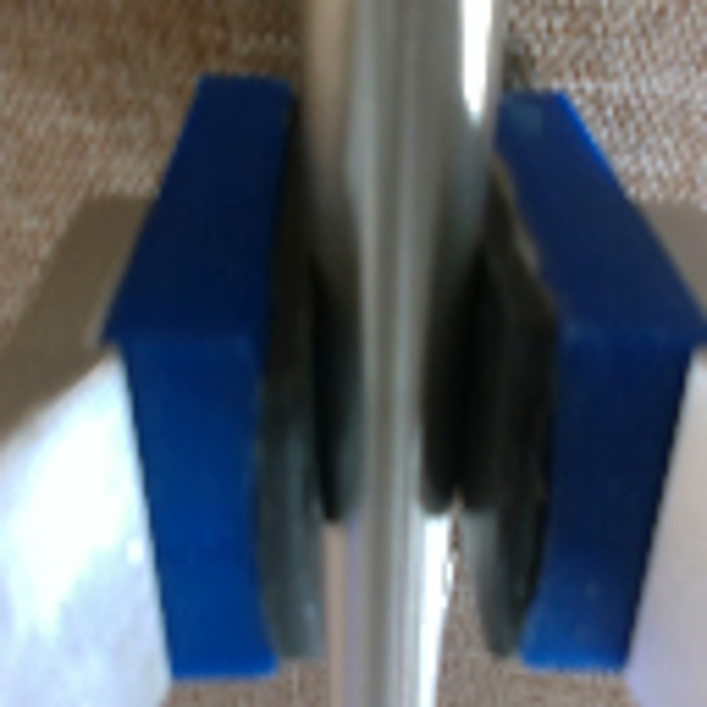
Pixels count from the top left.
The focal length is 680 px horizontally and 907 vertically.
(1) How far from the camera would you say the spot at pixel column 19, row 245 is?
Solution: 28.3 cm
